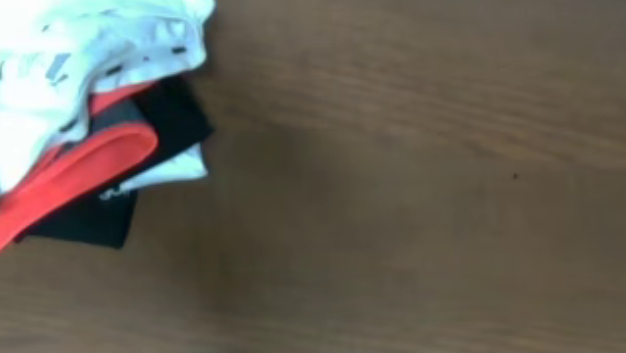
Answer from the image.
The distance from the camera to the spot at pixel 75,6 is 409 mm.
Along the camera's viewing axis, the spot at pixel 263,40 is 572 mm out.
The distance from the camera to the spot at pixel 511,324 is 510 mm.
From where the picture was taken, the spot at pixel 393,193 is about 537 mm away.
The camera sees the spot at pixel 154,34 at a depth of 437 mm.
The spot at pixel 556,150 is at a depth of 583 mm.
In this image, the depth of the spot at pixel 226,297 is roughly 479 mm.
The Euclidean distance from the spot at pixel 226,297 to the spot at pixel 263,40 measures 231 mm.
